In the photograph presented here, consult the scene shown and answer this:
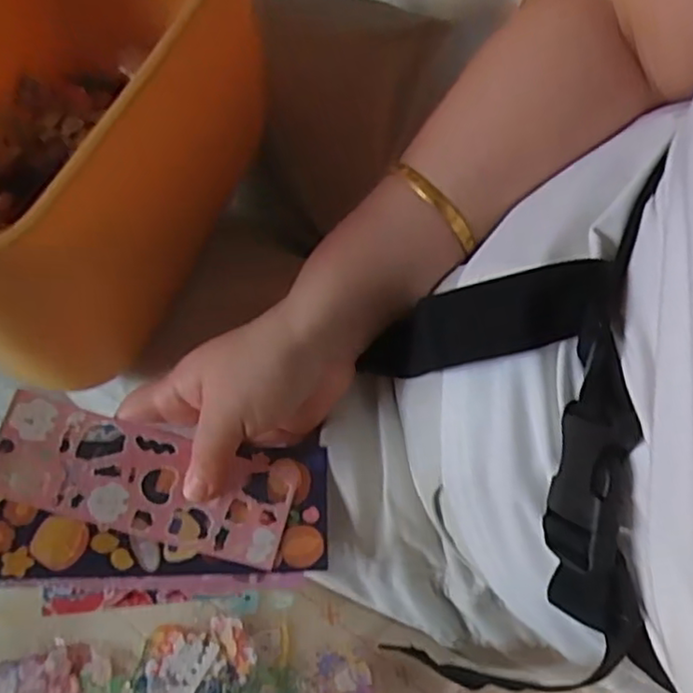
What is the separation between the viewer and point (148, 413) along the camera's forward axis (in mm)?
354

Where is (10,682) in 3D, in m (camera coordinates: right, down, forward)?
(-0.195, 0.196, 0.400)

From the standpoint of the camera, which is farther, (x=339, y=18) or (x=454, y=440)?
(x=339, y=18)

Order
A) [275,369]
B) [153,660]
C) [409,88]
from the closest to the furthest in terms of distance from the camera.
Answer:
[275,369], [153,660], [409,88]

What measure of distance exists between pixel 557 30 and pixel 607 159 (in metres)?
0.06

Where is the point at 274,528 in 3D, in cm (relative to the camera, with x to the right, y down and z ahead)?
(-3.7, 9.4, 34.8)

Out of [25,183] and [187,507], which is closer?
[187,507]

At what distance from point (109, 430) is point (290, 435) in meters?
0.09

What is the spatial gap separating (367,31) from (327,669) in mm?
397

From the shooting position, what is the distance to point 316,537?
348 mm

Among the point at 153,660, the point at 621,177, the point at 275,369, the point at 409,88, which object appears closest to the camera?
the point at 621,177

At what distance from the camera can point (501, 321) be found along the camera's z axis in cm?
26.7

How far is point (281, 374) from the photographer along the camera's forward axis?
321mm

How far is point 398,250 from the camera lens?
1.063 ft

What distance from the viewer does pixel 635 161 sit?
292 millimetres

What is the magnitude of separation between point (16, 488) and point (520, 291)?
9.99 inches

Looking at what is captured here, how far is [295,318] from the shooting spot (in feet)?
1.07

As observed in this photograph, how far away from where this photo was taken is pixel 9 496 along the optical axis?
0.33 meters

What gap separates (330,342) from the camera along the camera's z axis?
327mm

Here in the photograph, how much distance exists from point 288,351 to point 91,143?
11.7 cm

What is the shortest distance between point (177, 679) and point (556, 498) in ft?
0.87

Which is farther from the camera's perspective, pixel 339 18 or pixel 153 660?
pixel 339 18

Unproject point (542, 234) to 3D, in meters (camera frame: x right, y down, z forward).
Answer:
(0.087, -0.049, 0.298)
